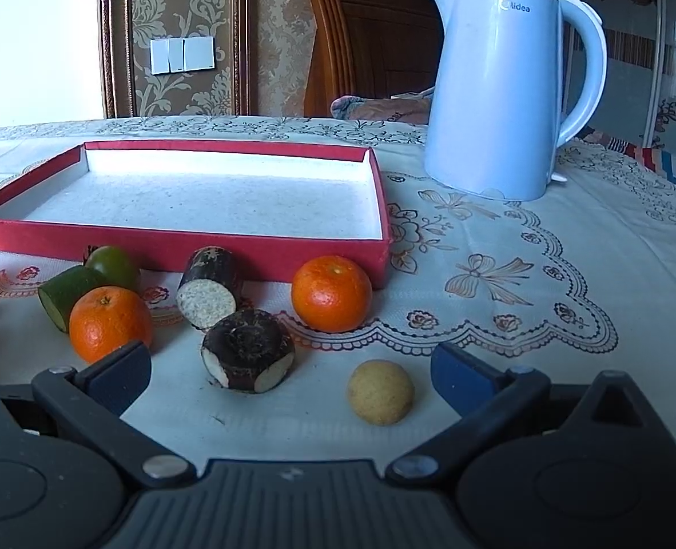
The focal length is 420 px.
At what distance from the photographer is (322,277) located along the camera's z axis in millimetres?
216

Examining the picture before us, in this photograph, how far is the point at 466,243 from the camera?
320 millimetres

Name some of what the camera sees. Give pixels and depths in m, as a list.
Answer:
- tabletop [561,336]: 0.227 m

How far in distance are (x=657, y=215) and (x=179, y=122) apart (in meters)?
0.714

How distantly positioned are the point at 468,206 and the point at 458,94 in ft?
0.394

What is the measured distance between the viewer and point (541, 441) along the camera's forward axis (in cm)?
6.2

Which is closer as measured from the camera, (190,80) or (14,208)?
(14,208)

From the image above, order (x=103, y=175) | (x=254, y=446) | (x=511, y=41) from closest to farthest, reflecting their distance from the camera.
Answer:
(x=254, y=446) → (x=511, y=41) → (x=103, y=175)

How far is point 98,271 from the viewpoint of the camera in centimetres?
21.2

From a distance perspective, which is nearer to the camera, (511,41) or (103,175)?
(511,41)

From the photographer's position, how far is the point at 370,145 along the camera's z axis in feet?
1.782

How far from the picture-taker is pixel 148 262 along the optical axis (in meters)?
0.251

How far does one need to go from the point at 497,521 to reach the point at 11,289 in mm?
297

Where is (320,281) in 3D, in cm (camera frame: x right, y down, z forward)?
(-0.9, 0.4, 21.4)

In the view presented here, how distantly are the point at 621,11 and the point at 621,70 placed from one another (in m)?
0.489

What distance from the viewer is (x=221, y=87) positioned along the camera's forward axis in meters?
1.037

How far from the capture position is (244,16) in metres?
0.977

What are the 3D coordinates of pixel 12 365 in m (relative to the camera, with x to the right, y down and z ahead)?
(-0.167, 0.052, 0.172)
